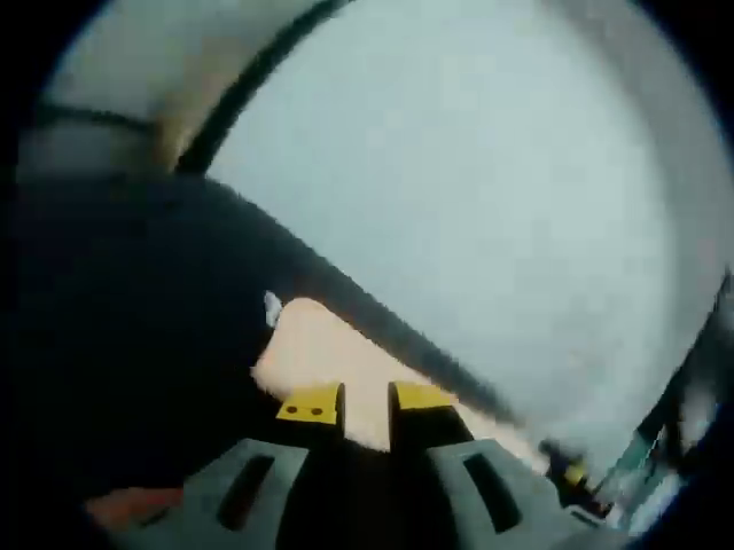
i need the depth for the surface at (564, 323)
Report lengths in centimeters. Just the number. 48
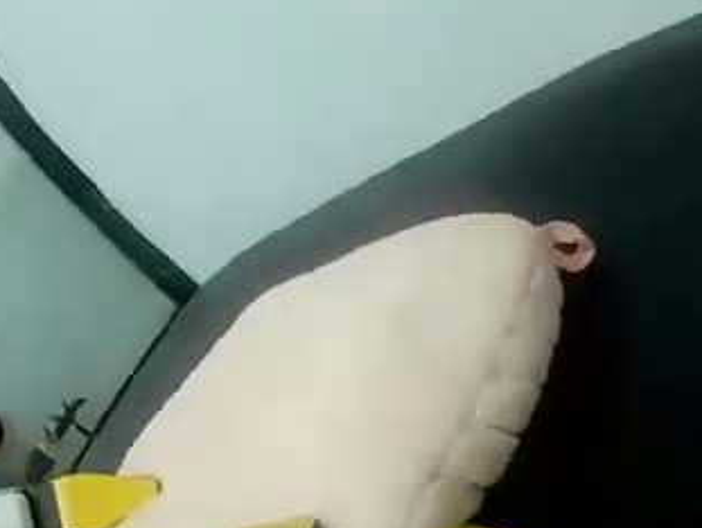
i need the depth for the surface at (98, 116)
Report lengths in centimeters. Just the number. 72
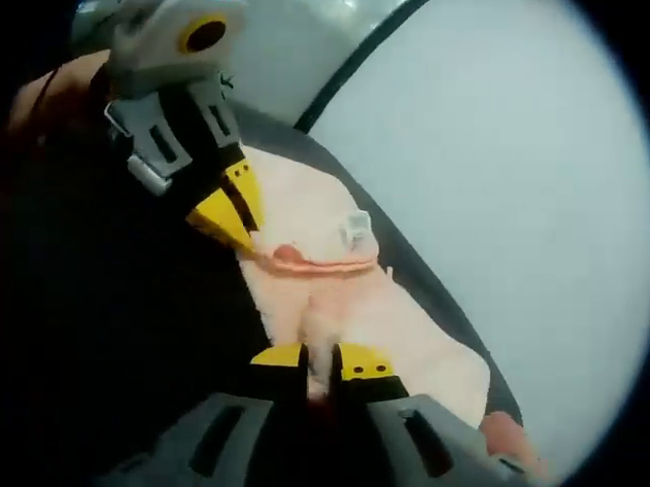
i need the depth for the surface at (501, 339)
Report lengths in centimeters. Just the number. 31
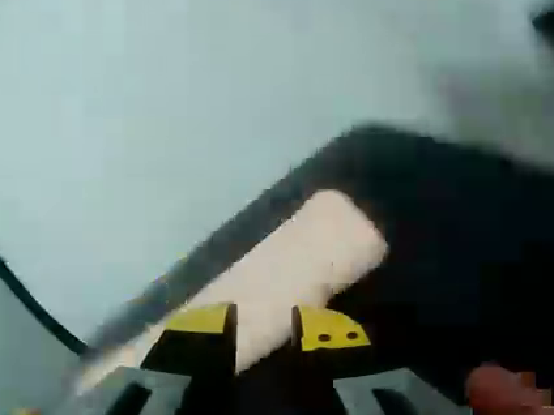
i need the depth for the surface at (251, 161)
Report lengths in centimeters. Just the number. 48
